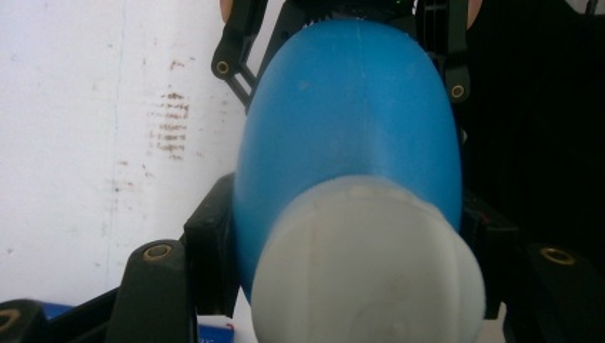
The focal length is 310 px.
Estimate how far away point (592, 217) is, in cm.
33.8
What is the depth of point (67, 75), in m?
0.332
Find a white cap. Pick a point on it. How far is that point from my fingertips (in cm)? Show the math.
Where the fingertips would meet: at (330, 189), depth ≈ 11.2 cm
White cap: at (368, 276), depth ≈ 4.9 cm
Forward = object depth − fingertip depth = 4.9 − 11.2 = -6.3 cm
Right of the fingertips ≈ 0.0 cm
Down from the fingertips ≈ 1.0 cm
Total distance = √(forward² + right² + down²) = √((-6.3)² + 0.0² + 1.0²) = 6.4 cm
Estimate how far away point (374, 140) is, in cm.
6.2
